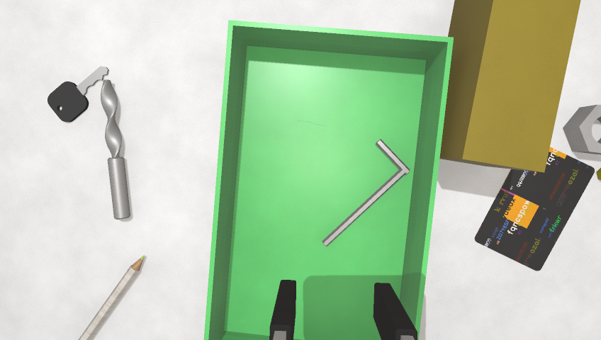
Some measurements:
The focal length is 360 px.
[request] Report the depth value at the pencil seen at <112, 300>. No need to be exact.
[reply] 28 centimetres.
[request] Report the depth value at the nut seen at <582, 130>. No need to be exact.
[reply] 25 centimetres.
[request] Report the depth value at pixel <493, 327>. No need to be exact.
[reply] 27 centimetres.
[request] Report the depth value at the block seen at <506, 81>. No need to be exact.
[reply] 20 centimetres.
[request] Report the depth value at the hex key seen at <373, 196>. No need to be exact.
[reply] 26 centimetres.
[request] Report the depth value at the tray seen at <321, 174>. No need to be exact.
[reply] 27 centimetres.
